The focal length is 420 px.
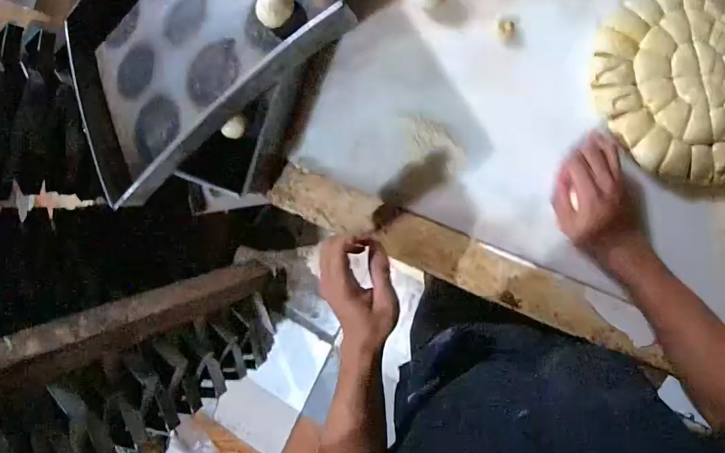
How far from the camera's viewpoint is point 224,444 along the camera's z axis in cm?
186.4

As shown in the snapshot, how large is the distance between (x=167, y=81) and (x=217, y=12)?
11.9 cm

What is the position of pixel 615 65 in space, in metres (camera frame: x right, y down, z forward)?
(0.293, -0.193, 0.396)

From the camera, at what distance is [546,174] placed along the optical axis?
1.476 feet

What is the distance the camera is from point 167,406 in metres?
1.142

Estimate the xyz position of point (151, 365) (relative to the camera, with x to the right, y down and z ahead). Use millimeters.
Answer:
(-607, 385, 1020)

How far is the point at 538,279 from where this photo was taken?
1.543 feet

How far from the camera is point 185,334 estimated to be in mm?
1193

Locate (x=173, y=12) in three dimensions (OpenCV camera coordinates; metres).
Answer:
(-0.288, -0.309, 0.509)

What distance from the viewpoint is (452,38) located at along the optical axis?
0.465m

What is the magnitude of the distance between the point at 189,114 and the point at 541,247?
480 mm

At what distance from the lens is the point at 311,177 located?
1.785 ft

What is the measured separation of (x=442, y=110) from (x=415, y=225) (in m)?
0.144

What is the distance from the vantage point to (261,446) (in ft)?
6.075

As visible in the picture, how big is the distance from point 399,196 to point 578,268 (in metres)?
0.239

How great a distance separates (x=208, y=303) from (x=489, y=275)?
3.533 feet

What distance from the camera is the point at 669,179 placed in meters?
0.395
